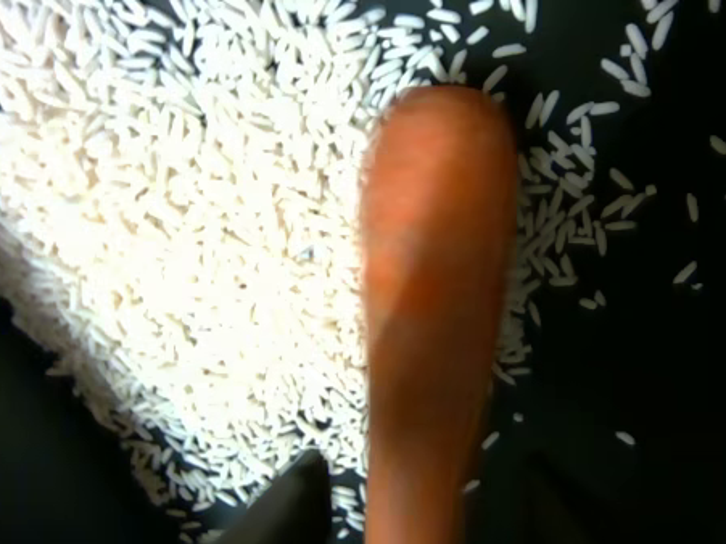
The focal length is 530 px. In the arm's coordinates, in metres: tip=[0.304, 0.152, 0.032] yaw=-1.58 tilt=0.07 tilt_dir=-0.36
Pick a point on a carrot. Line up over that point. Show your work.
Carrot: at (440, 187)
Where the gripper would land: (411, 370)
Offset right in the image ≈ 0.005 m
Offset up in the image ≈ 0.049 m
Image right, in the arm's axes = (cos(yaw), sin(yaw)) = (cos(-1.58), sin(-1.58)) = (-0.009, -1.000)
Image up, in the arm's axes = (-sin(yaw), cos(yaw)) = (1.000, -0.009)
Move = offset right · image right + offset up · image up = 0.005 · (-0.009, -1.000) + 0.049 · (1.000, -0.009) = (0.049, -0.005) m
Goal = tip + move = (0.304, 0.152) + (0.049, -0.005) = (0.353, 0.147) m
Length of the move = √(0.049² + (-0.005)²) = 0.049 m
Lined up already (within 0.02 m)? 0.049 ≥ 0.02, so no
